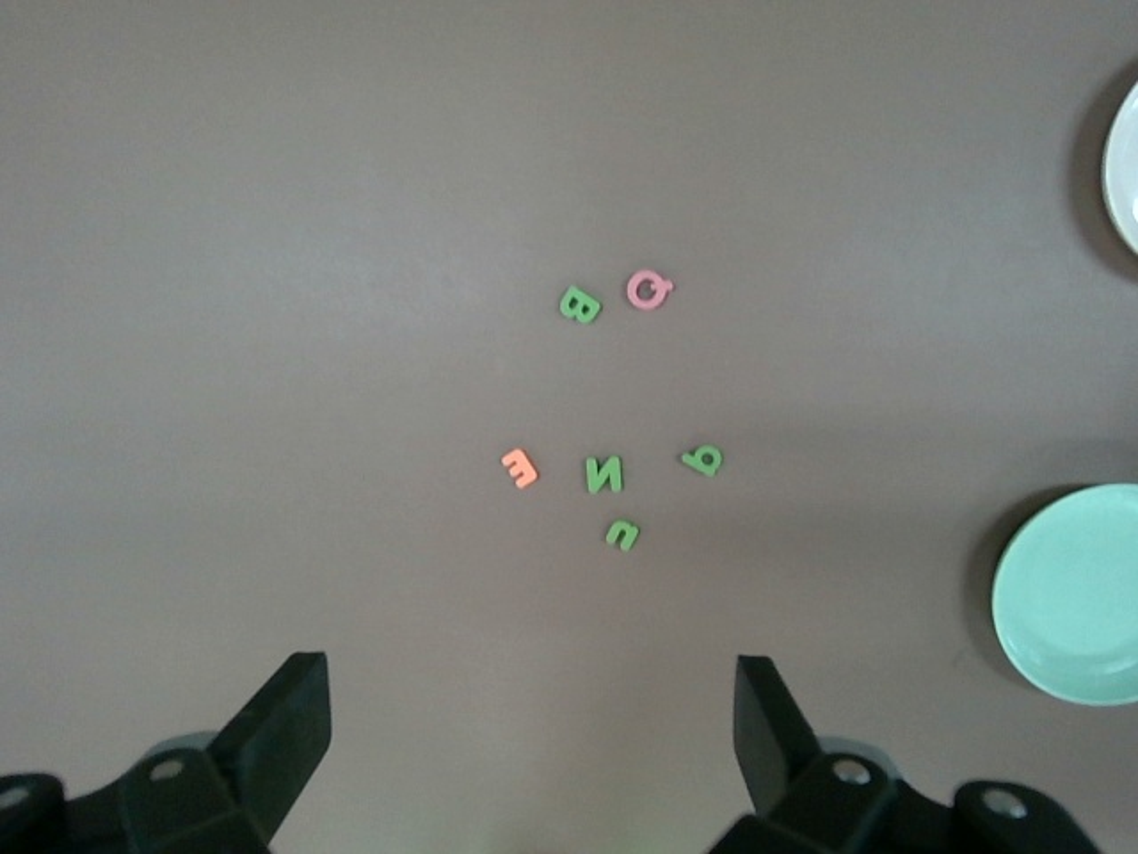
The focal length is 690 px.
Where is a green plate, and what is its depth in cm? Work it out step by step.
Location: (1064, 591)
Edge pixels: (1065, 499), (1065, 698)
Apparent size = 698 - 499 = 199 px
True size ~ 17.7 cm
Distance from the camera = focal length * true size / apparent size = 690 * 17.7 / 199 = 61.4 cm
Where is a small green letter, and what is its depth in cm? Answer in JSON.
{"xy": [705, 458], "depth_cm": 61.6}
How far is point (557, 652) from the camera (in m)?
0.650
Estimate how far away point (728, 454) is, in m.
0.616
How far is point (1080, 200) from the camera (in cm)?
57.4
